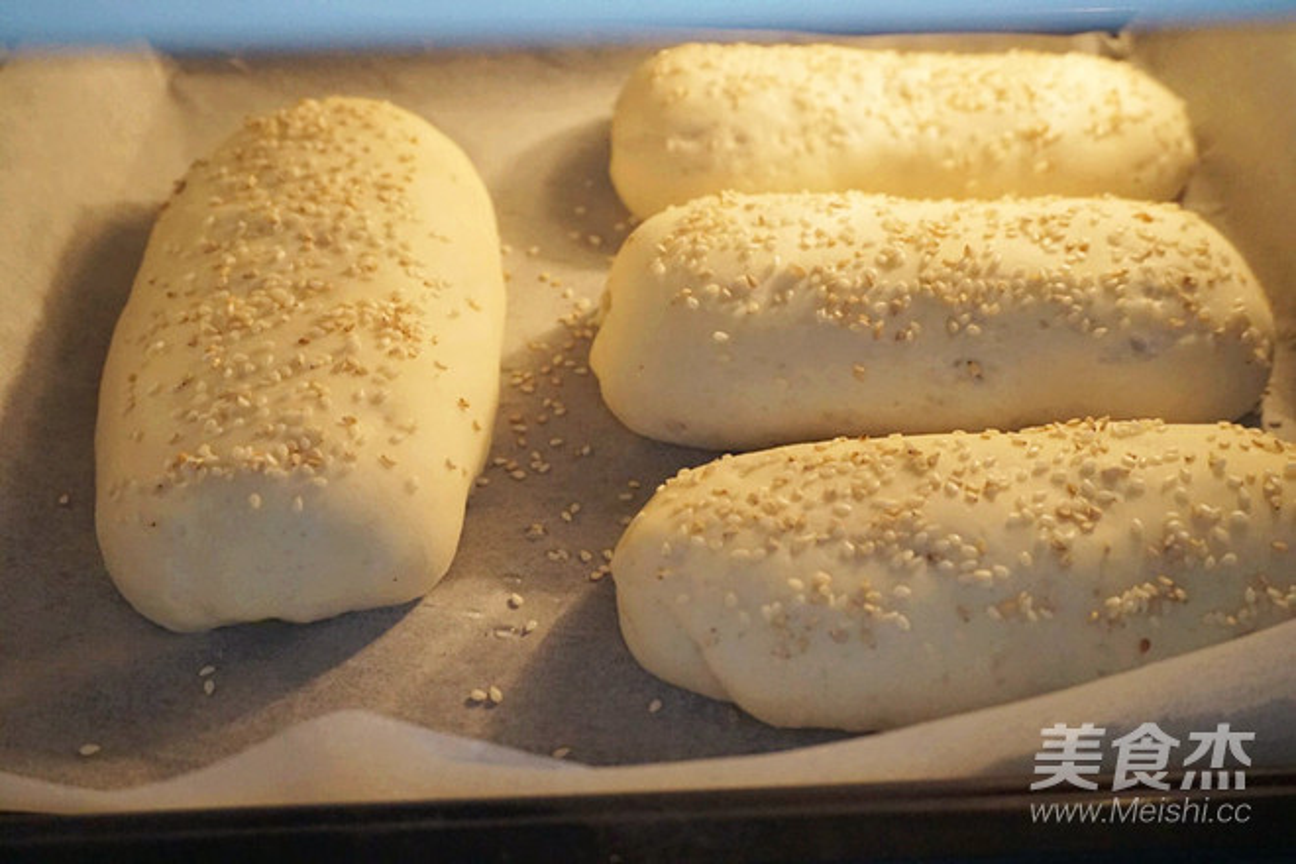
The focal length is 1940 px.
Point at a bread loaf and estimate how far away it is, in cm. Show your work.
Pixel: (921, 317)
Opposite edges: (603, 323), (1269, 311)
Apparent size = sqrt((1269 - 603)**2 + (323 - 311)**2) = 666 px
Actual size ~ 14.0 cm
Depth = focal length * actual size / apparent size = 1940 * 14.0 / 666 = 40.8 cm
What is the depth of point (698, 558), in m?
0.368
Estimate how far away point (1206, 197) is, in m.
0.472
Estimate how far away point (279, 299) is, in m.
0.404
